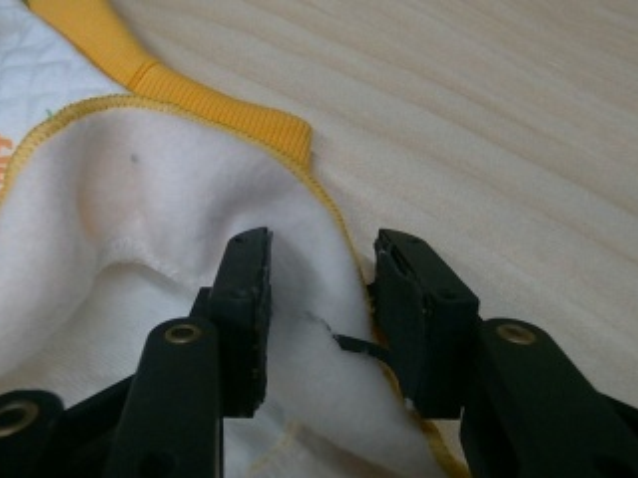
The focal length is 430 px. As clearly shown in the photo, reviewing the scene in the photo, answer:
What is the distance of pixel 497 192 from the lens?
12.3cm

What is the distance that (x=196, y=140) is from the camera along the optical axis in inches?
3.26

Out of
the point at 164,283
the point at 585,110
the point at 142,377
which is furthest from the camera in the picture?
the point at 585,110

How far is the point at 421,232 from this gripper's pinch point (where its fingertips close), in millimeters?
30

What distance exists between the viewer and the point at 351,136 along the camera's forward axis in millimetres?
129

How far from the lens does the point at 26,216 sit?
0.257 ft

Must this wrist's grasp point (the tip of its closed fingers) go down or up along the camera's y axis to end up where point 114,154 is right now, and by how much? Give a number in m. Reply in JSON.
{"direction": "up", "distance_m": 0.023}

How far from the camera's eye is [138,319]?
109 mm

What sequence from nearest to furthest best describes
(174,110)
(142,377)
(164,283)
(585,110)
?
1. (142,377)
2. (174,110)
3. (164,283)
4. (585,110)

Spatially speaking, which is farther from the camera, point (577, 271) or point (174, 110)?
point (577, 271)

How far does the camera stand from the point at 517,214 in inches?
4.78

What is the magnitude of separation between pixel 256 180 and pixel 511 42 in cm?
10.2

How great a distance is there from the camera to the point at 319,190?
3.63 inches

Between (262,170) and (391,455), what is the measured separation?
5.9cm

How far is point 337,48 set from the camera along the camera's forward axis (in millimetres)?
139

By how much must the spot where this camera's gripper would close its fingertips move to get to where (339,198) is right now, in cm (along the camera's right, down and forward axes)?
(0.6, -1.8, 1.0)

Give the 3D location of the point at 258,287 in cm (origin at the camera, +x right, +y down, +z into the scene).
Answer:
(-1.0, 0.8, 6.9)

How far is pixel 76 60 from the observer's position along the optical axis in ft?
0.369

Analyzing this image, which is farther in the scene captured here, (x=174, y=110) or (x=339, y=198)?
(x=339, y=198)

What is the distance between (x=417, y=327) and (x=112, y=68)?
0.332ft

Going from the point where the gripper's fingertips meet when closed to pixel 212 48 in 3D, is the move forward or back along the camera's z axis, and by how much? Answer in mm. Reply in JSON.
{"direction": "forward", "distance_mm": 27}

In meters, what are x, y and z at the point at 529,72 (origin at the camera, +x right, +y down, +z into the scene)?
(0.063, -0.050, 0.135)

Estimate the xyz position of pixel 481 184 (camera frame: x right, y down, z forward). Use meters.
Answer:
(0.045, -0.015, 0.124)

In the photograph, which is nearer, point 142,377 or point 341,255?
point 142,377

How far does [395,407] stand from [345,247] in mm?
32

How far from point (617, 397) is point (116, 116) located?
0.418ft
